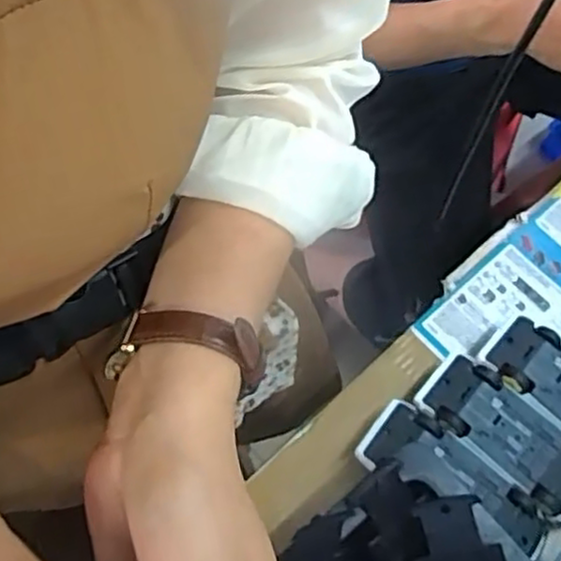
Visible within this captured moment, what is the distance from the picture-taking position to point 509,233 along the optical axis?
61.3cm

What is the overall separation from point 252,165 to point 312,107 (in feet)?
0.151

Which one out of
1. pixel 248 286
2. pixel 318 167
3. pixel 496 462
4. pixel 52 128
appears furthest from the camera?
pixel 496 462

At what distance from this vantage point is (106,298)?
321 mm

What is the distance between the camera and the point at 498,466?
0.504 m

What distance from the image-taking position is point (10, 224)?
19.3cm

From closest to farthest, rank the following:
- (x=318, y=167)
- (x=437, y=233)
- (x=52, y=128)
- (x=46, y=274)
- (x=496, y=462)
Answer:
(x=52, y=128) → (x=46, y=274) → (x=318, y=167) → (x=496, y=462) → (x=437, y=233)

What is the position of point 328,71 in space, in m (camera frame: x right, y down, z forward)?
(0.023, -0.099, 0.325)

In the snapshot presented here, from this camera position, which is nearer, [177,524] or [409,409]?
[177,524]

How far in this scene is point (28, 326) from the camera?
0.998 feet

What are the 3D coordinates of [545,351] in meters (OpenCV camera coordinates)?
(0.193, 0.050, 0.534)

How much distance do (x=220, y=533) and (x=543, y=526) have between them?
13.63 inches

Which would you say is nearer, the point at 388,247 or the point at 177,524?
the point at 177,524

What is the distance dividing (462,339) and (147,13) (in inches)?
17.37

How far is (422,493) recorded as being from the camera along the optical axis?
442 millimetres

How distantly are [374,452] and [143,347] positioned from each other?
0.947ft

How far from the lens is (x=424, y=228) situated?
0.925 metres

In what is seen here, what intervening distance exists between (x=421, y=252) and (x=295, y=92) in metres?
0.633

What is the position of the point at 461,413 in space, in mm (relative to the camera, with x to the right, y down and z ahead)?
(126, 92, 515)

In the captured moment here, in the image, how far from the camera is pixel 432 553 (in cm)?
41.9

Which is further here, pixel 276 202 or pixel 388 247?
pixel 388 247

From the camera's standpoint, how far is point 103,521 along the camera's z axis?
9.70 inches

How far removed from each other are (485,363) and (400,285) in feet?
1.290
